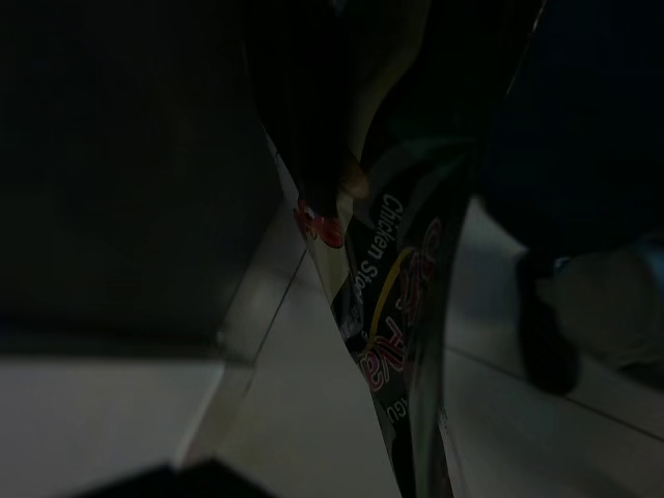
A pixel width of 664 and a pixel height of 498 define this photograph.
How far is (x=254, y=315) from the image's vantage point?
0.734 meters

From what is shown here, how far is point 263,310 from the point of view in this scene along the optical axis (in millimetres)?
734

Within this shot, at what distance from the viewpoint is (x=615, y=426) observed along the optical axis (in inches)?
20.14

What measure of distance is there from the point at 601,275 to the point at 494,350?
1.032ft

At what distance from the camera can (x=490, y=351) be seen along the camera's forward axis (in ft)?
1.915

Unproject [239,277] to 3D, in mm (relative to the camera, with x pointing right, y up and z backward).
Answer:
(-161, -58, -726)

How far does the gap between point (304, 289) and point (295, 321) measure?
0.182 feet

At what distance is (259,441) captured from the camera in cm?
69.2

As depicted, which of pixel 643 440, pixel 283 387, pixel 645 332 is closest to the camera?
pixel 645 332

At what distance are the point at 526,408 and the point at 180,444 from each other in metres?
0.551

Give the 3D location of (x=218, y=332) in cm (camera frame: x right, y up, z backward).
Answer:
(-19.9, -15.4, -73.1)

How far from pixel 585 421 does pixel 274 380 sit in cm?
45.5

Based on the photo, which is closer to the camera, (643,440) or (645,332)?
(645,332)

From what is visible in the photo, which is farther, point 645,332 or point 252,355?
point 252,355

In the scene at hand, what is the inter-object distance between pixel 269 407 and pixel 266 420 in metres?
0.022

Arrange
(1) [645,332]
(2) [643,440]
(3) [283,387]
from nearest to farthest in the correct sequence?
1. (1) [645,332]
2. (2) [643,440]
3. (3) [283,387]

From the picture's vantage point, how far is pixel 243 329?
73.1cm

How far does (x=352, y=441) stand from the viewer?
642 mm

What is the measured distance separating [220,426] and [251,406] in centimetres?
6.6

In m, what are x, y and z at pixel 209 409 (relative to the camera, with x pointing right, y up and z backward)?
(-0.211, -0.281, -0.714)

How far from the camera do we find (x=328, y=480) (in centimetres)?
63.4

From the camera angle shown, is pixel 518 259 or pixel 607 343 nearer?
pixel 607 343

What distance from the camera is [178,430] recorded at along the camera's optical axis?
2.302 ft
